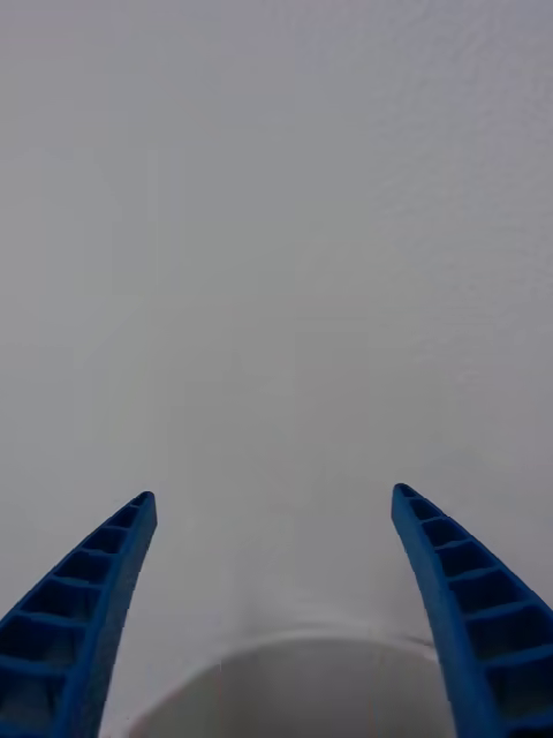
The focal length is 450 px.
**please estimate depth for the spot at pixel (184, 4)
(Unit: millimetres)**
242 mm

